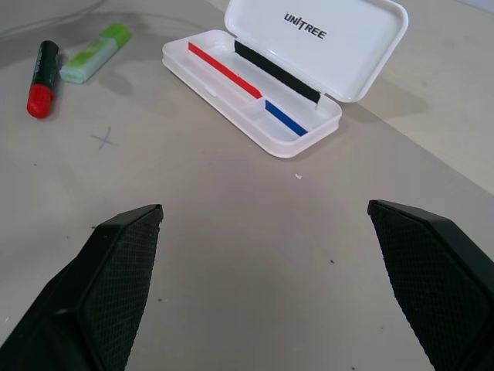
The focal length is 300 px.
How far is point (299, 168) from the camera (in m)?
0.247
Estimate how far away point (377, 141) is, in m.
0.278
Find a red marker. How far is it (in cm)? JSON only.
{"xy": [42, 94], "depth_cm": 26.2}
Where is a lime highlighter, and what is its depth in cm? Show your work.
Pixel: (81, 67)
Edge pixels: (88, 46), (104, 63)
Span in pixels = sqrt((104 - 88)**2 + (63 - 46)**2) = 23 px
Real span ~ 2.5 cm
Distance = focal length * real span / span in pixels = 300 * 2.5 / 23 = 32.6 cm
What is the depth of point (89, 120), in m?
0.270
